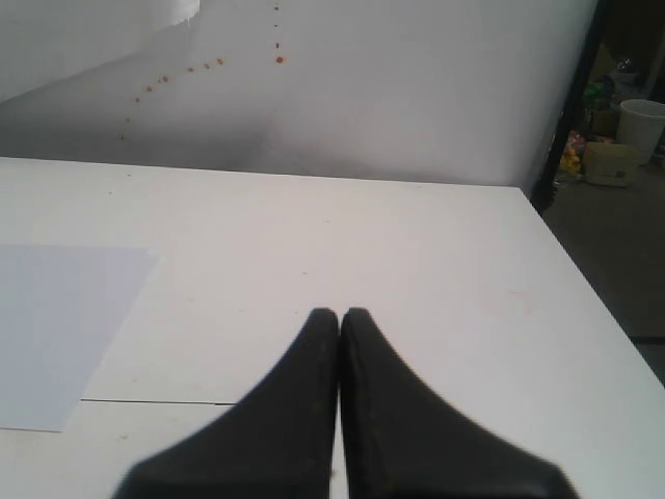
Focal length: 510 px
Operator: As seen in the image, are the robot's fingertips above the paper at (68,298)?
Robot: no
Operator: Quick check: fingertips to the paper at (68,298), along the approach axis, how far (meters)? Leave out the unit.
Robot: 0.307
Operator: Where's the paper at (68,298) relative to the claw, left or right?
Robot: left
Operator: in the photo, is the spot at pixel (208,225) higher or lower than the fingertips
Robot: higher
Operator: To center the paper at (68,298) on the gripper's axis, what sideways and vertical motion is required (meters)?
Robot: left: 0.231, then down: 0.144
